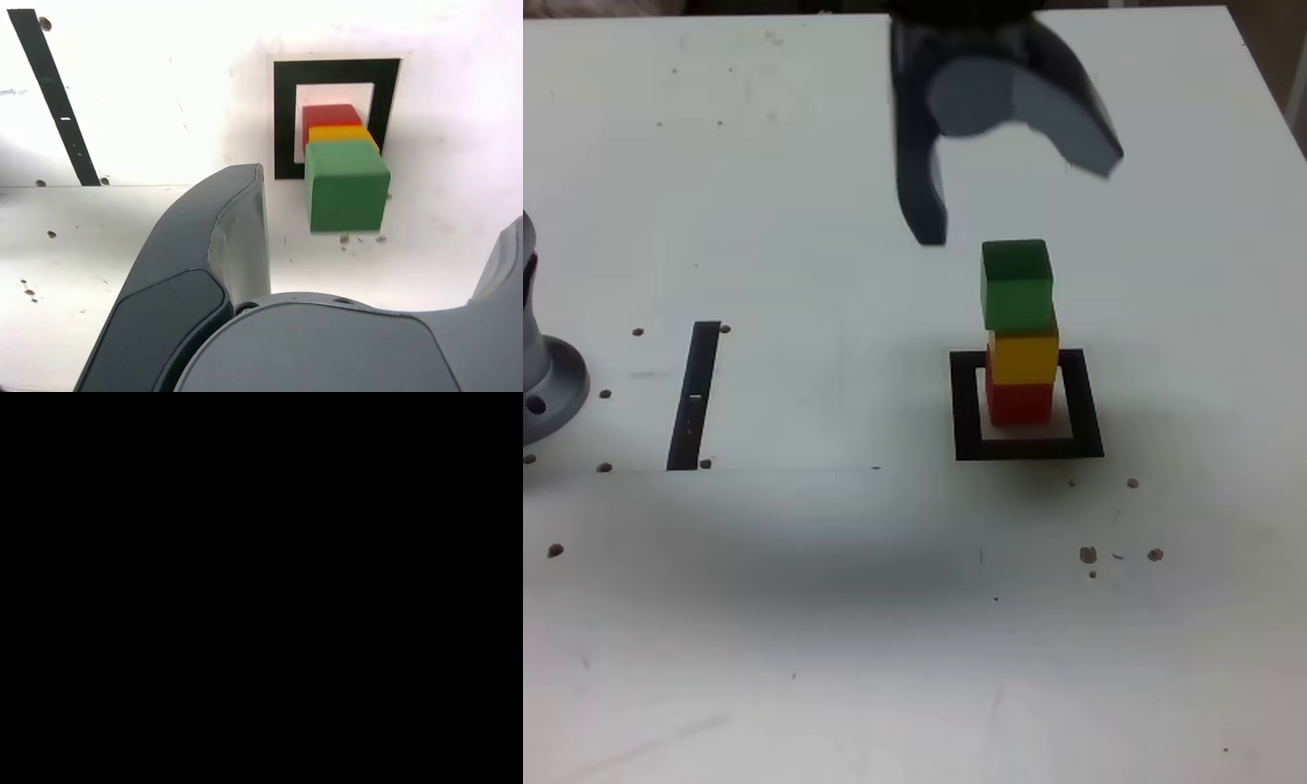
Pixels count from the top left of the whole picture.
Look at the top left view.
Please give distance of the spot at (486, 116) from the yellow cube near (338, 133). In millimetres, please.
Estimated: 146 mm.
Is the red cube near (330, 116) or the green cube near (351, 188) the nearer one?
The green cube.
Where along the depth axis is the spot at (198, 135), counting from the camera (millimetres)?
About 279 mm from the camera.
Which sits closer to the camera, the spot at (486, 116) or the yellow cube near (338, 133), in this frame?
The yellow cube near (338, 133), I think.
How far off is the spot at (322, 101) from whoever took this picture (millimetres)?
Depth: 261 mm.
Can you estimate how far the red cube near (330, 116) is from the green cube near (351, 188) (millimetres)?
Somewhere around 85 mm.
